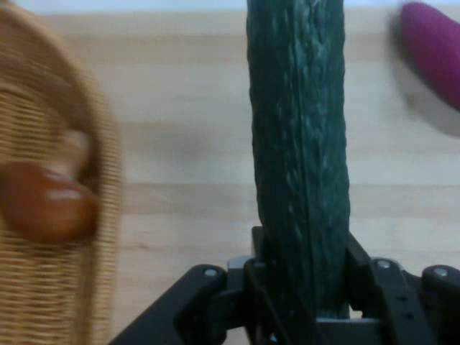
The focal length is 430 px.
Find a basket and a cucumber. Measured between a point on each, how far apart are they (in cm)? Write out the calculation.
Basket: pixel (56, 287), depth ≈ 31.5 cm
Cucumber: pixel (296, 36), depth ≈ 13.9 cm
Gap in the image plane ≈ 19.3 cm
Depth gap = 31.5 − 13.9 = 17.6 cm
Total distance = √(gap in the image plane² + depth gap²) = √(19.3² + 17.6²) = 26.1 cm
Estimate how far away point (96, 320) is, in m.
0.259
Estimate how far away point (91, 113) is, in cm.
27.5
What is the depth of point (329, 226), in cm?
14.4
